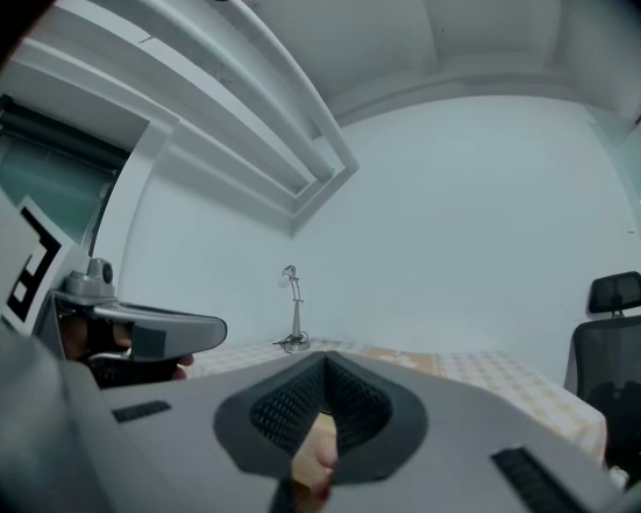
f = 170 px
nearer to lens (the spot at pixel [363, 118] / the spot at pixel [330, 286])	spot at pixel [330, 286]
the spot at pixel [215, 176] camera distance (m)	0.847
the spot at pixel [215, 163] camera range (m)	0.849
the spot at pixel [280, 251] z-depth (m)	1.182
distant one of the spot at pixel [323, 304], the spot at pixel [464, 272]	spot at pixel [323, 304]
